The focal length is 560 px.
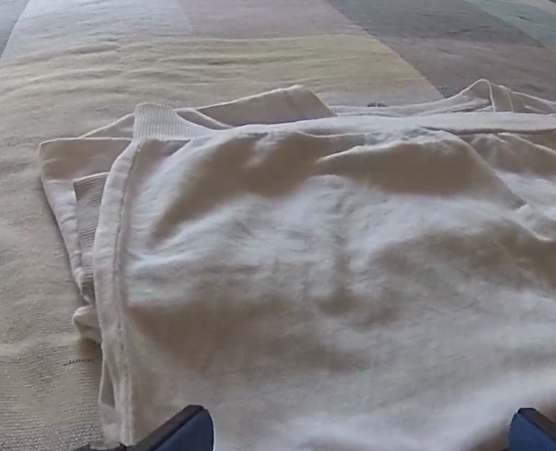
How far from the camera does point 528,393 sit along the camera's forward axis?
18.6cm

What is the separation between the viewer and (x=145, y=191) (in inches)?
9.63

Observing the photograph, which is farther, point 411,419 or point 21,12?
point 21,12

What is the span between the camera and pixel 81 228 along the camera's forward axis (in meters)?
0.24

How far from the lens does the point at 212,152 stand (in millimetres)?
264

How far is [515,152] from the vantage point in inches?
12.62

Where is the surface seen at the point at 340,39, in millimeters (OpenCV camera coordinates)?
(53, -172, 491)

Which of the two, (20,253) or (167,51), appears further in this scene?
(167,51)

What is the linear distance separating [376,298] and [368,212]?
5.7 centimetres

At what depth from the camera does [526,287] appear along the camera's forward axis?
9.22 inches

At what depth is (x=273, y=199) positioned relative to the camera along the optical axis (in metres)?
0.26

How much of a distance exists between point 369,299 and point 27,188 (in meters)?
0.18

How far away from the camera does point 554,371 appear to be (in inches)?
7.57

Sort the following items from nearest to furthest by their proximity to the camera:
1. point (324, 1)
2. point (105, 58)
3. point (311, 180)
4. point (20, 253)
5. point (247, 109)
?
point (20, 253) → point (311, 180) → point (247, 109) → point (105, 58) → point (324, 1)

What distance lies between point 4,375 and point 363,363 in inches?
5.15

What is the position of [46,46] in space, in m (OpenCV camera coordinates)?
(-0.203, -0.156, 0.435)

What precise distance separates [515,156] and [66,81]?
30.9 centimetres

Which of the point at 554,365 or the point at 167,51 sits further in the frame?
the point at 167,51

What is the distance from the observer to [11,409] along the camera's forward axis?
0.544 ft

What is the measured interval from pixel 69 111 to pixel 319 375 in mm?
243

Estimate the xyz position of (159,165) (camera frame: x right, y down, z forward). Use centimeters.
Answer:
(-5.7, -2.9, 26.3)

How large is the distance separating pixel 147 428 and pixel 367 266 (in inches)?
4.39

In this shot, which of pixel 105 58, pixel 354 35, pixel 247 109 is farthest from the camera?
pixel 354 35
